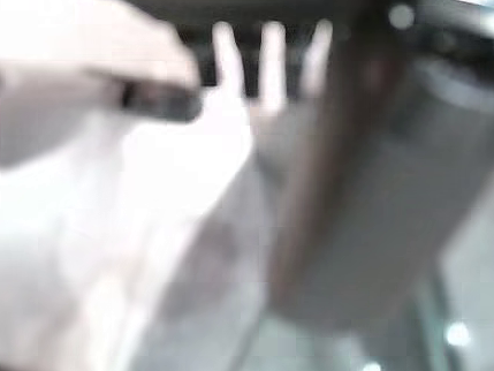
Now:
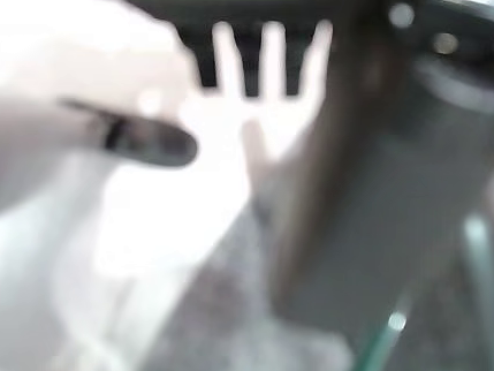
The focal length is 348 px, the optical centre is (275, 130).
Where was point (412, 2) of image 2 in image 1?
on the gripper
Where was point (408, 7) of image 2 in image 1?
on the gripper
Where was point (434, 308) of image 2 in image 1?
hidden
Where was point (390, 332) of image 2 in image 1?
hidden
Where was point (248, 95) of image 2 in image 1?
on the gripper
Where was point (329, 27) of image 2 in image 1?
on the gripper
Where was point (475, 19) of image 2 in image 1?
on the gripper
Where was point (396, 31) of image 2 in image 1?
on the gripper
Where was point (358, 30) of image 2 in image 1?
on the gripper
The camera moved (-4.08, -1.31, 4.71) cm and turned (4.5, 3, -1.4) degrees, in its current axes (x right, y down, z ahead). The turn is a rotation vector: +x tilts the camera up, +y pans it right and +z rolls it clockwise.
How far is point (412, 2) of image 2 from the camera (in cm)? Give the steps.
Match in image 1: it moves with the camera, so can't triangulate
Estimated depth ~ 5.1 cm
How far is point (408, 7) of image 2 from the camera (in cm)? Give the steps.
Match in image 1: it moves with the camera, so can't triangulate
Estimated depth ~ 5.0 cm
